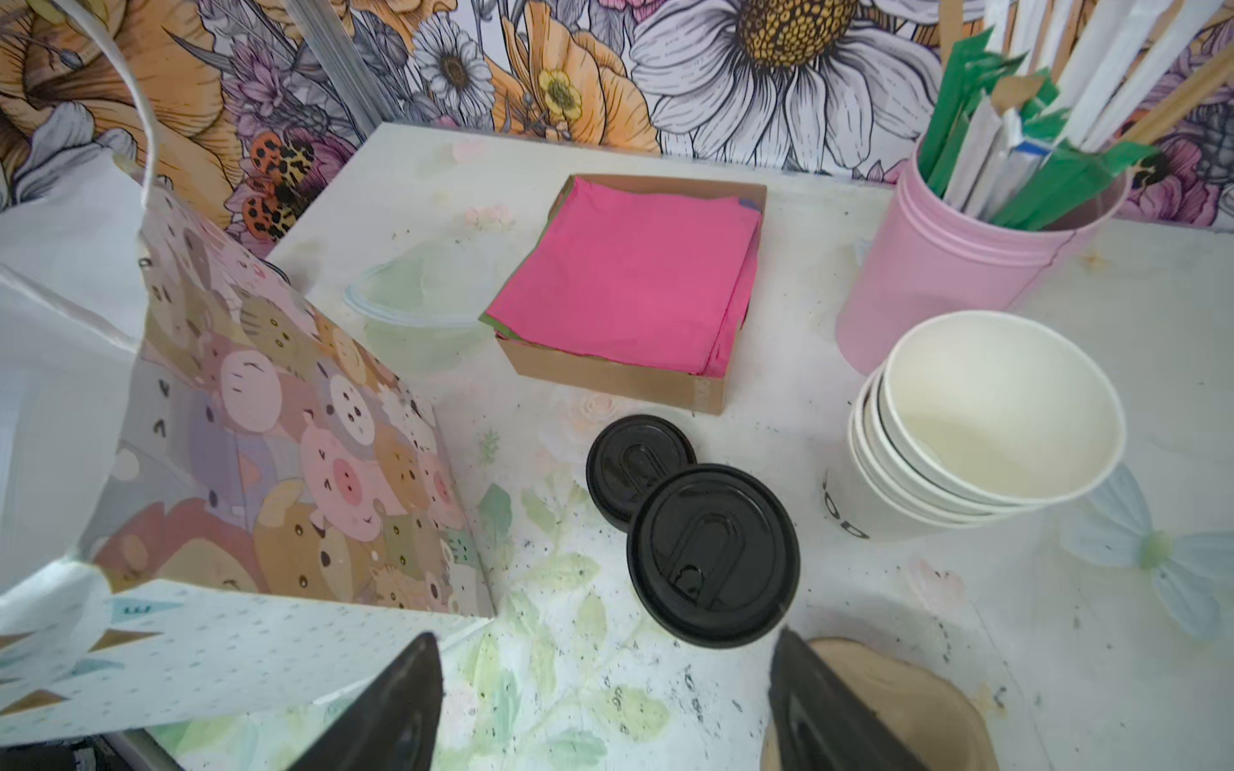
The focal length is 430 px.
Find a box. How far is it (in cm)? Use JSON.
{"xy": [679, 389], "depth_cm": 36.5}
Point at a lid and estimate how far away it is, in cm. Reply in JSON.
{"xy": [713, 558], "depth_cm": 21.6}
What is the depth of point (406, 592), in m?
0.24
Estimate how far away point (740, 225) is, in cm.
40.5
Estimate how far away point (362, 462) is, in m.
0.26
